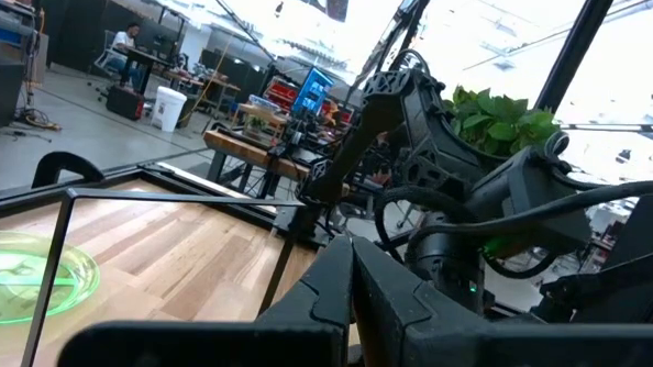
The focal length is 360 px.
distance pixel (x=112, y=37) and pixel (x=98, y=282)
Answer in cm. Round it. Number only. 576
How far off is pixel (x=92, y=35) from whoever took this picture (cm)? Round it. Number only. 497
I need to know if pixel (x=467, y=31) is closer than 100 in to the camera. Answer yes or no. No.
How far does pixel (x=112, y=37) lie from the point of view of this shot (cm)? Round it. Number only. 497
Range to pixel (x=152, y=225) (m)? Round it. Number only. 0.58
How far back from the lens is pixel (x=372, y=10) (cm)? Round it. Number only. 473
